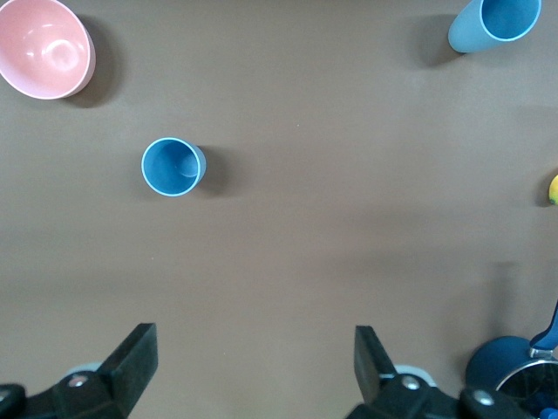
- Move the jaws to point at the blue cup at x=173, y=163: how far each way (inches)?
- Go 6.3 inches left and 3.6 inches up.
- From the fingertips, how far forward (along the gripper axis) is the blue cup at x=173, y=163 (inches)?
- Approx. 15.5 inches.
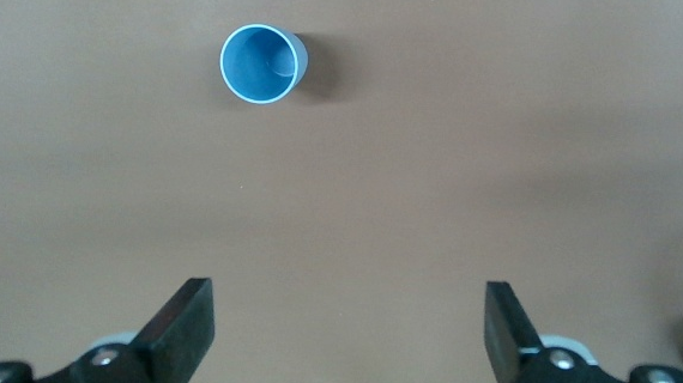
- Move the jaws to point at the blue cup at x=265, y=59: how far each way (inches)?
- Go 5.0 inches left and 3.6 inches up.
- From the fingertips, how far forward (along the gripper axis) is the blue cup at x=265, y=59 (inches)?
- Approx. 15.9 inches.
